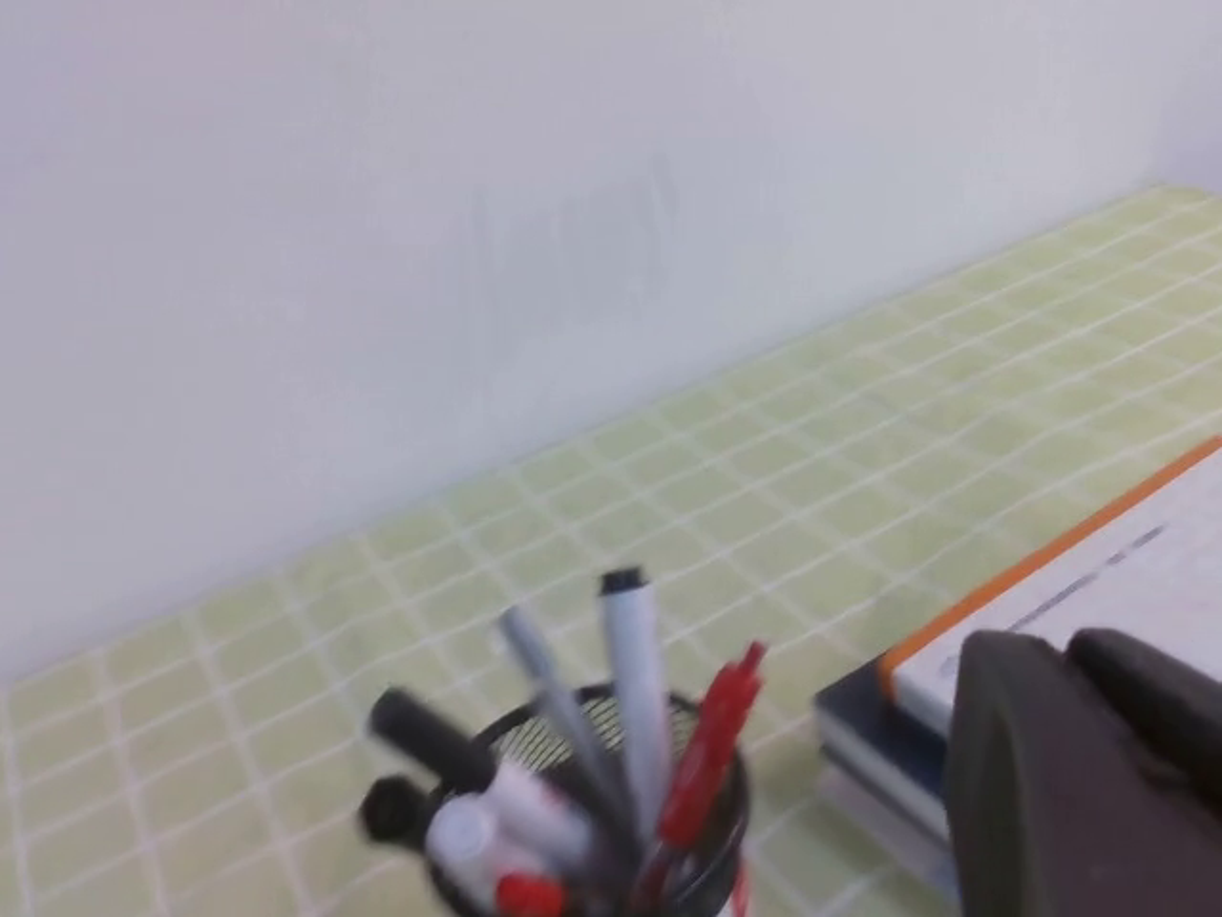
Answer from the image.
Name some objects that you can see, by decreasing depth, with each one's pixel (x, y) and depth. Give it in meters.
1. white book: [1146, 566]; 0.407 m
2. black book: [902, 763]; 0.390 m
3. gray pen: [556, 703]; 0.341 m
4. white marker: [629, 614]; 0.332 m
5. white marker: [526, 805]; 0.322 m
6. red marker: [703, 767]; 0.310 m
7. black mesh pen holder: [707, 889]; 0.294 m
8. white marker: [464, 837]; 0.260 m

